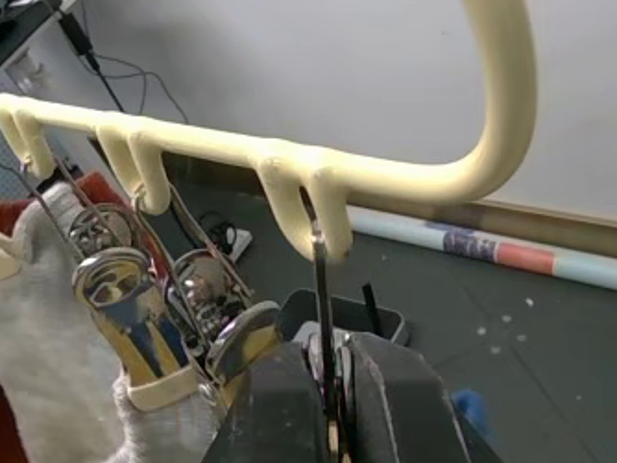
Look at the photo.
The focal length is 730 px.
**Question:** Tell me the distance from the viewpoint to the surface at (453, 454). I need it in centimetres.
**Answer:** From the viewpoint of this photo, the surface at (453, 454) is 7.0 centimetres away.

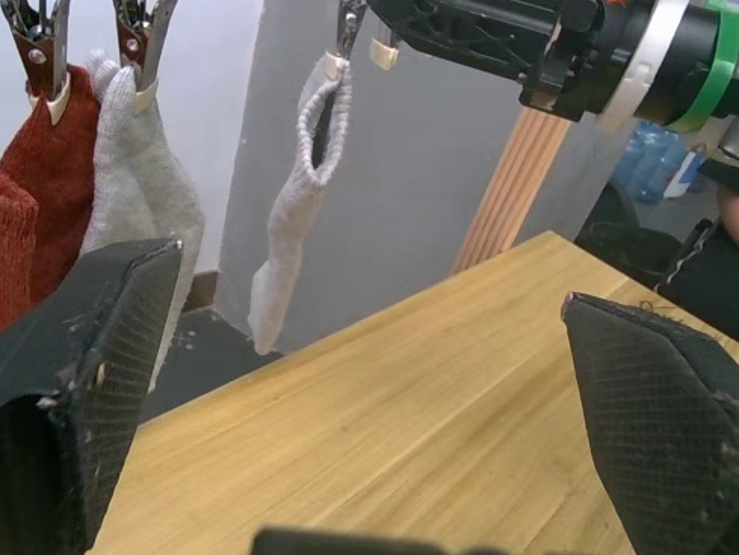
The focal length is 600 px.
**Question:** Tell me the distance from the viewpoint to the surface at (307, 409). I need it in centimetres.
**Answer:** From the viewpoint of this photo, the surface at (307, 409) is 36.7 centimetres away.

